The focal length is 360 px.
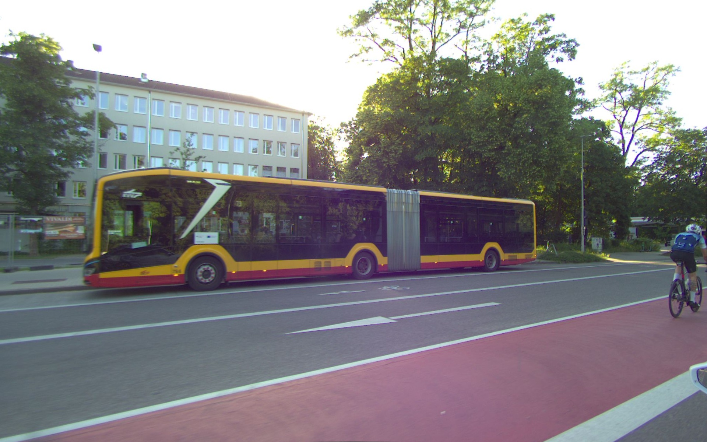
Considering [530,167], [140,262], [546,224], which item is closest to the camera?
[140,262]

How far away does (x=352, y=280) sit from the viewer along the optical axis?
37.2 feet

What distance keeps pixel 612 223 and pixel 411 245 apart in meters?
39.6

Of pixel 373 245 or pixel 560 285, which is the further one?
pixel 373 245

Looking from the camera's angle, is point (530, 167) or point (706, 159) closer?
point (530, 167)

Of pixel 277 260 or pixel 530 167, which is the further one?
pixel 530 167

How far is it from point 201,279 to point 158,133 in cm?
3962

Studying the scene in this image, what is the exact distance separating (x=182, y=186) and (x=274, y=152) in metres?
39.1

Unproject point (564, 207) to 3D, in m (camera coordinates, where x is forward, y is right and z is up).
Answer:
(39.72, 22.79, 1.74)

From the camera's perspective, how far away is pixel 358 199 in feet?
41.5

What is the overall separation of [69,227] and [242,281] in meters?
8.36

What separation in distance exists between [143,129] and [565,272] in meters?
44.1

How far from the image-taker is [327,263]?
11944 millimetres

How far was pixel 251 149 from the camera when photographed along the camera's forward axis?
4631 centimetres

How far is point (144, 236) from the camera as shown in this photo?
9309mm

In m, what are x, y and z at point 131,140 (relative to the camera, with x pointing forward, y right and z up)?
(40.84, -25.31, 8.96)

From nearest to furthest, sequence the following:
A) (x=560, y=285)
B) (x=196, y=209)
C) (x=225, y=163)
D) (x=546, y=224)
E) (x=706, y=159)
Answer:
(x=560, y=285), (x=196, y=209), (x=706, y=159), (x=546, y=224), (x=225, y=163)

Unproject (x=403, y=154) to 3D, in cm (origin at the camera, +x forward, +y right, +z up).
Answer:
(2615, 343, 477)

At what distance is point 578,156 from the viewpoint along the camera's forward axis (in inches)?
1216

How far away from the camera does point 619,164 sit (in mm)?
36392

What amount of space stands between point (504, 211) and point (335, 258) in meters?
9.08

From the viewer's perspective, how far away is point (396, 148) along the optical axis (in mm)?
22864

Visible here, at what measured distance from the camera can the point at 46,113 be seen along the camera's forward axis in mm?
30913
